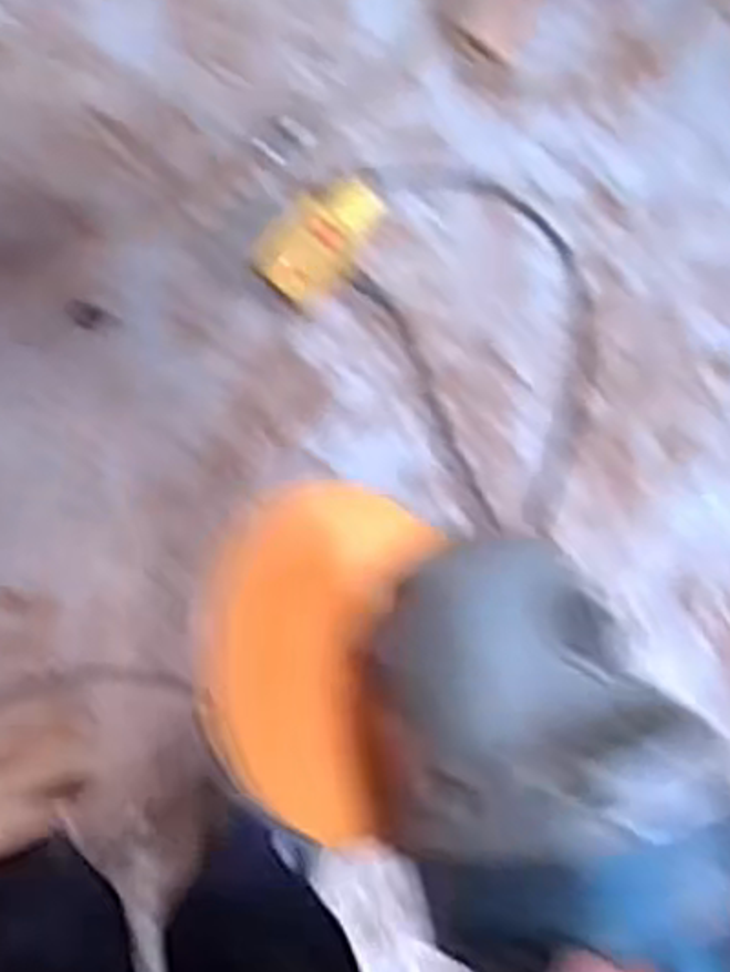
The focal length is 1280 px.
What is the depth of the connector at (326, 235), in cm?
115.9
